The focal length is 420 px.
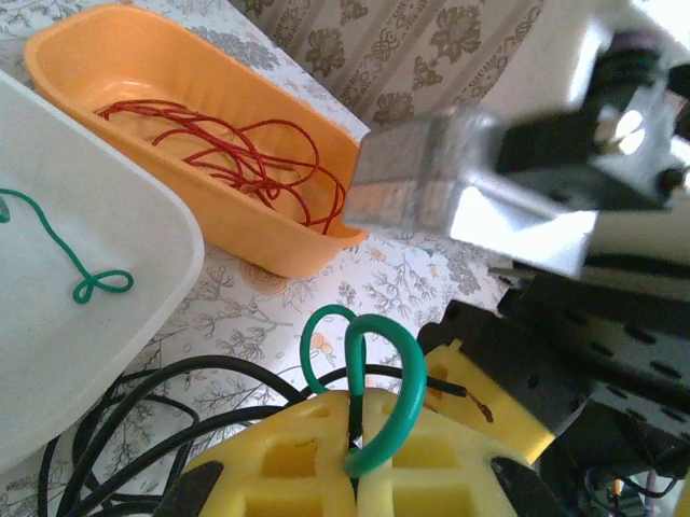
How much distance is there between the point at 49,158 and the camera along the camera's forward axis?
232mm

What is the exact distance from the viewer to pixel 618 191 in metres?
0.074

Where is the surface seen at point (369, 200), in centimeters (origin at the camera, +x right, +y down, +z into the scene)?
(0.5, -1.3, 9.3)

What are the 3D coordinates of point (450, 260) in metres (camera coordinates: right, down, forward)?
(0.120, 0.001, 0.496)

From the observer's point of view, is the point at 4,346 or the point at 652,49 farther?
the point at 4,346

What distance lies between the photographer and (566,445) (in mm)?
378

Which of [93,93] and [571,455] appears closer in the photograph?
[93,93]

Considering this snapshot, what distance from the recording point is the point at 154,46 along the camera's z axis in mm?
347

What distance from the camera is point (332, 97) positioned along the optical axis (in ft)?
1.950

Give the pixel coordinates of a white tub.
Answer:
[130,324]

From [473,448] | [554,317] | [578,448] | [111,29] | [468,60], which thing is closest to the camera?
[473,448]

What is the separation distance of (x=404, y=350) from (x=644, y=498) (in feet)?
1.460

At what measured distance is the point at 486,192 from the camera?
0.073 metres

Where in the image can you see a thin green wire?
(90, 280)

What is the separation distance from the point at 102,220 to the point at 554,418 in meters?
0.252

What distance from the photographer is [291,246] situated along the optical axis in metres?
0.290

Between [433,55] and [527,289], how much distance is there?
20.85 inches

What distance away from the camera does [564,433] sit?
0.381m

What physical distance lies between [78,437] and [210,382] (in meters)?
0.071
